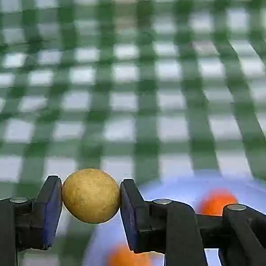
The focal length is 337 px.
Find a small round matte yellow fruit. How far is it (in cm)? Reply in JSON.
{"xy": [91, 195], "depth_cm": 13.3}
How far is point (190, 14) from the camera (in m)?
0.499
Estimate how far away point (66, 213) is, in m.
0.315
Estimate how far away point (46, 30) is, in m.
0.535
